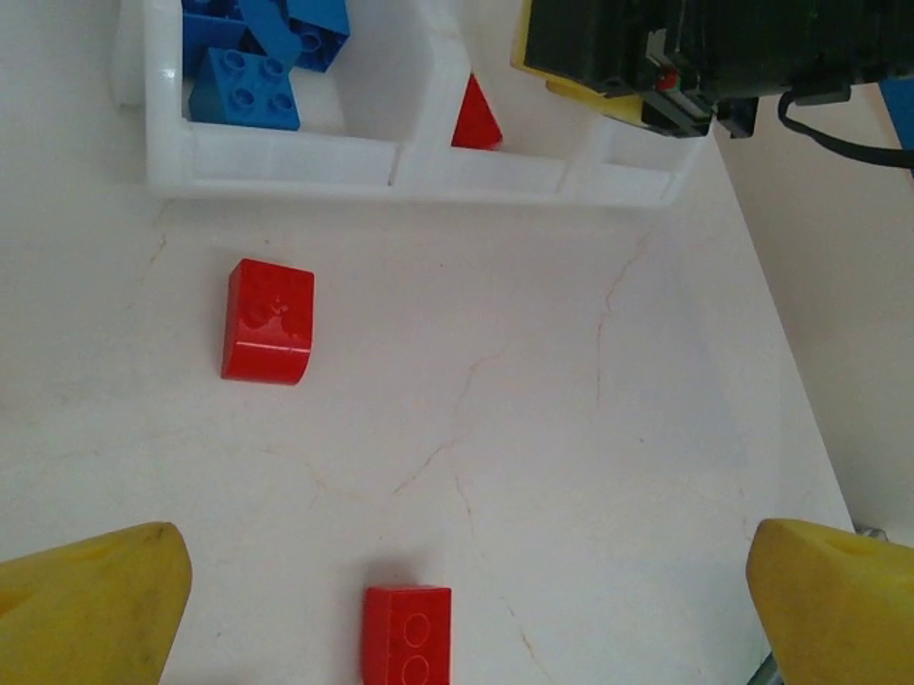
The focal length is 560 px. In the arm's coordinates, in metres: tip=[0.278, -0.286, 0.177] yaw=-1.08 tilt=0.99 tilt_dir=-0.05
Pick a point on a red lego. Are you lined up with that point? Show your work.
Red lego: at (272, 298)
Going straight down, the gripper lands at: (210, 551)
Offset right in the picture ≈ 0.005 m
Offset up in the picture ≈ 0.098 m
Picture right, in the arm's axes = (cos(yaw), sin(yaw)) = (cos(-1.08), sin(-1.08)) = (0.471, -0.882)
Picture up, in the arm's axes = (-sin(yaw), cos(yaw)) = (0.882, 0.471)
Move = offset right × picture right + offset up × picture up = 0.005 × (0.471, -0.882) + 0.098 × (0.882, 0.471) = (0.089, 0.042) m
Goal = tip + move = (0.278, -0.286) + (0.089, 0.042) = (0.367, -0.244) m
Distance to move = √(0.089² + 0.042²) = 0.098 m
Lined up (within 0.02 m)? 0.098 ≥ 0.02, so no
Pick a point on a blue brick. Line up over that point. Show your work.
Blue brick: at (243, 89)
Going straight down, the gripper lands at: (210, 551)
Offset right in the picture ≈ -0.024 m (as if seen from straight overhead; perspective puts the point's pixel right of the landing spot)
Offset up in the picture ≈ 0.172 m
Picture right, in the arm's axes = (cos(yaw), sin(yaw)) = (cos(-1.08), sin(-1.08)) = (0.471, -0.882)
Picture up, in the arm's axes = (-sin(yaw), cos(yaw)) = (0.882, 0.471)
Move = offset right × picture right + offset up × picture up = -0.024 × (0.471, -0.882) + 0.172 × (0.882, 0.471) = (0.140, 0.102) m
Goal = tip + move = (0.278, -0.286) + (0.140, 0.102) = (0.418, -0.184) m
Distance to move = √(0.140² + 0.102²) = 0.173 m
Lined up before moving (within 0.02 m)? 0.173 ≥ 0.02, so no
